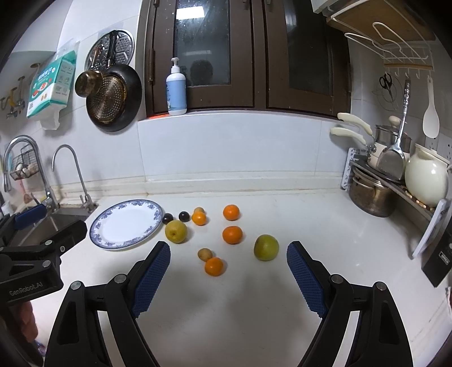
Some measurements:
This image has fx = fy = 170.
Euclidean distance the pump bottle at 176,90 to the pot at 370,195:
66.6 centimeters
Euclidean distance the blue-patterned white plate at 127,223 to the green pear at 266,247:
35.6 centimeters
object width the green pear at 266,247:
4.8 centimeters
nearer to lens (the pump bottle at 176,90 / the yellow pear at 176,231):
the yellow pear
